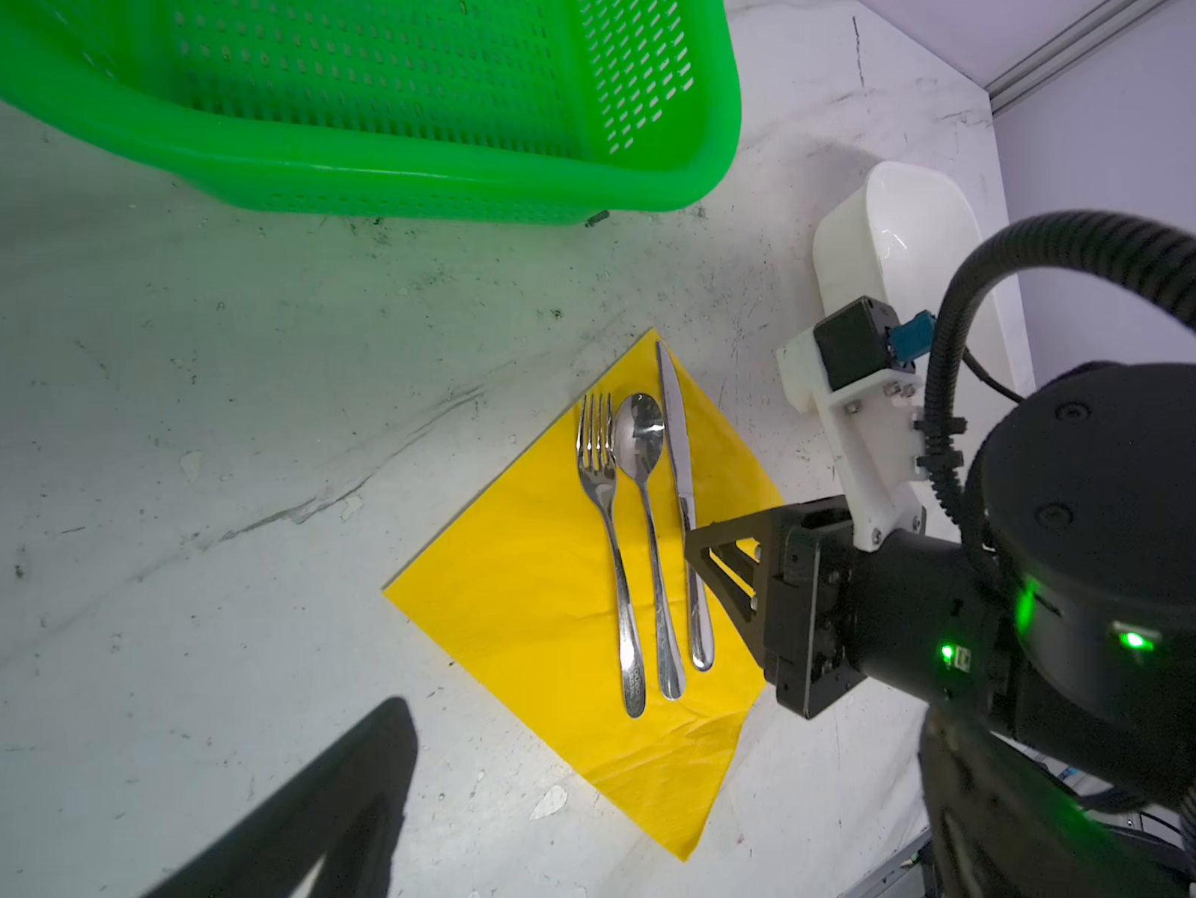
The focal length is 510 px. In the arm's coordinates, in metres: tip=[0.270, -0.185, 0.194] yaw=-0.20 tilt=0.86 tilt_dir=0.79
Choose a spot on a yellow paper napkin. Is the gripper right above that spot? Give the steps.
Yellow paper napkin: at (509, 590)
Spot straight below the gripper: (469, 633)
Error right in the picture ≈ 0.017 m
Error up in the picture ≈ 0.017 m
Picture right, in the arm's axes = (cos(yaw), sin(yaw)) = (cos(-0.20), sin(-0.20)) = (0.980, -0.199)
Picture up, in the arm's axes = (-sin(yaw), cos(yaw)) = (0.199, 0.980)
Move = error right × picture right + error up × picture up = 0.017 × (0.980, -0.199) + 0.017 × (0.199, 0.980) = (0.020, 0.013) m
Goal = tip + move = (0.270, -0.185) + (0.020, 0.013) = (0.290, -0.172) m
Length of the move = √(0.020² + 0.013²) = 0.024 m
Lined up (within 0.02 m)? 0.024 ≥ 0.02, so no
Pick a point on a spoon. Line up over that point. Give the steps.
Spoon: at (638, 437)
Spot straight below the gripper: (469, 633)
Error right in the picture ≈ 0.081 m
Error up in the picture ≈ 0.094 m
Picture right, in the arm's axes = (cos(yaw), sin(yaw)) = (cos(-0.20), sin(-0.20)) = (0.980, -0.199)
Picture up, in the arm's axes = (-sin(yaw), cos(yaw)) = (0.199, 0.980)
Move = error right × picture right + error up × picture up = 0.081 × (0.980, -0.199) + 0.094 × (0.199, 0.980) = (0.098, 0.076) m
Goal = tip + move = (0.270, -0.185) + (0.098, 0.076) = (0.368, -0.109) m
Length of the move = √(0.098² + 0.076²) = 0.124 m
Already lined up (within 0.02 m)? 0.124 ≥ 0.02, so no
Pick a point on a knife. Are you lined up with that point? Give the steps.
Knife: at (698, 615)
Spot straight below the gripper: (469, 633)
Error right in the picture ≈ 0.129 m
Error up in the picture ≈ 0.001 m
Picture right, in the arm's axes = (cos(yaw), sin(yaw)) = (cos(-0.20), sin(-0.20)) = (0.980, -0.199)
Picture up, in the arm's axes = (-sin(yaw), cos(yaw)) = (0.199, 0.980)
Move = error right × picture right + error up × picture up = 0.129 × (0.980, -0.199) + 0.001 × (0.199, 0.980) = (0.127, -0.025) m
Goal = tip + move = (0.270, -0.185) + (0.127, -0.025) = (0.397, -0.210) m
Length of the move = √(0.127² + (-0.025)²) = 0.129 m
Lined up (within 0.02 m)? 0.129 ≥ 0.02, so no
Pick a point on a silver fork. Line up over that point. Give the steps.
Silver fork: at (593, 431)
Spot straight below the gripper: (469, 633)
Error right in the picture ≈ 0.058 m
Error up in the picture ≈ 0.096 m
Picture right, in the arm's axes = (cos(yaw), sin(yaw)) = (cos(-0.20), sin(-0.20)) = (0.980, -0.199)
Picture up, in the arm's axes = (-sin(yaw), cos(yaw)) = (0.199, 0.980)
Move = error right × picture right + error up × picture up = 0.058 × (0.980, -0.199) + 0.096 × (0.199, 0.980) = (0.076, 0.083) m
Goal = tip + move = (0.270, -0.185) + (0.076, 0.083) = (0.346, -0.102) m
Length of the move = √(0.076² + 0.083²) = 0.113 m
Already lined up (within 0.02 m)? 0.113 ≥ 0.02, so no
